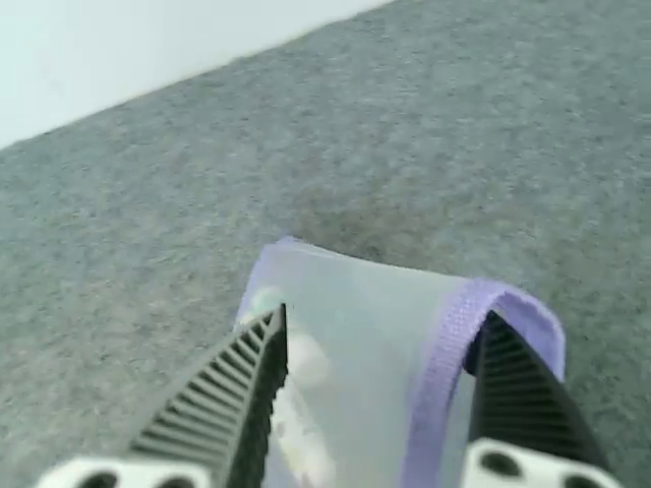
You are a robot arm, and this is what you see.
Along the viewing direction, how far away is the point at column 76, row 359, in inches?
I'd say 12.6 in.
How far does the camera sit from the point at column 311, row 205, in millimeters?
It's roughly 383 mm from the lens.
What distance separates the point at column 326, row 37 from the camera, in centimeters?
Estimated at 48.6 cm.
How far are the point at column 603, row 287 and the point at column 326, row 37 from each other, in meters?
They're about 0.354 m apart.
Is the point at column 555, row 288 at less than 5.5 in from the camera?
no
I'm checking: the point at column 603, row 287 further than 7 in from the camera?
yes
